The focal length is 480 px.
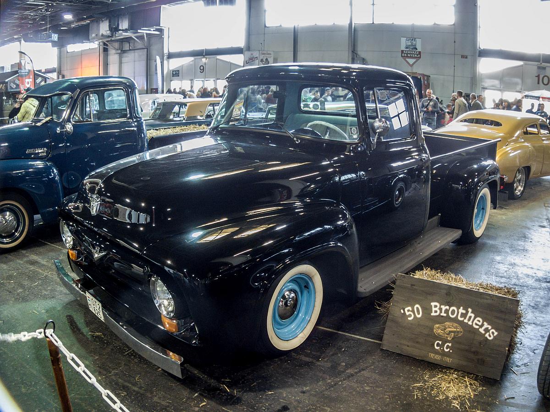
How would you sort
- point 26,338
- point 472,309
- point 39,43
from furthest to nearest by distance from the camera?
point 39,43 > point 472,309 > point 26,338

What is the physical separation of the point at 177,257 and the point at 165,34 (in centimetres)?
2776

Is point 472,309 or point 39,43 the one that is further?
point 39,43

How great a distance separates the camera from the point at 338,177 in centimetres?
362

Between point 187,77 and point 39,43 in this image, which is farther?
point 187,77

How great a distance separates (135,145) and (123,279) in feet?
13.2

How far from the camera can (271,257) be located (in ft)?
9.46

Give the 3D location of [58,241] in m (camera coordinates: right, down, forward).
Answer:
(-2.62, 0.43, 5.88)

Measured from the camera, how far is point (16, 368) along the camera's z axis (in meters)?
3.20

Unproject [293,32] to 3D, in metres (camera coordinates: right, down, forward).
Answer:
(0.87, -8.31, 23.17)

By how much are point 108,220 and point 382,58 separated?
21162mm

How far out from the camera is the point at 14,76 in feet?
44.2

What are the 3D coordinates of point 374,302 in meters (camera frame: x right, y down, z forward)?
(0.89, 0.87, 4.32)

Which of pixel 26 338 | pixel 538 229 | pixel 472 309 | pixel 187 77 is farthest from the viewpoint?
pixel 187 77

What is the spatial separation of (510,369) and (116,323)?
267 centimetres

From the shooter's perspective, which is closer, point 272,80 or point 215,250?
point 215,250

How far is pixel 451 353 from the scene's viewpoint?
129 inches

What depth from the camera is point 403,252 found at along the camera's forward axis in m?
4.47

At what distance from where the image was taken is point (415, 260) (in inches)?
170

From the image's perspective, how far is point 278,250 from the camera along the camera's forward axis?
2.94 m

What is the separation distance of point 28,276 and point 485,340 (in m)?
4.12

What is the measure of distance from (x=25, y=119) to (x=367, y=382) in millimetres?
5524

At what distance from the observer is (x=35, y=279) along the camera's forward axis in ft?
15.4
